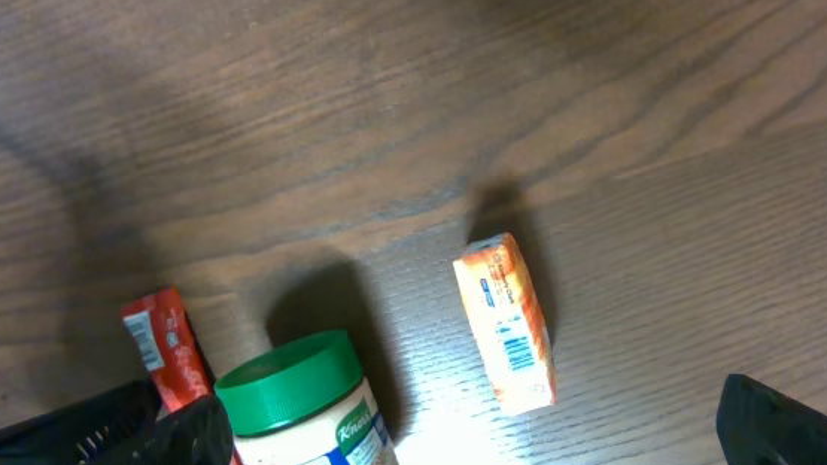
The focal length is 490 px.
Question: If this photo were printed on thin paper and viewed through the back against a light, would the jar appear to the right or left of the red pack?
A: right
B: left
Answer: B: left

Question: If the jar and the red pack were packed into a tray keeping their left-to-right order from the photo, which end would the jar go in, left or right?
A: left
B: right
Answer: B: right

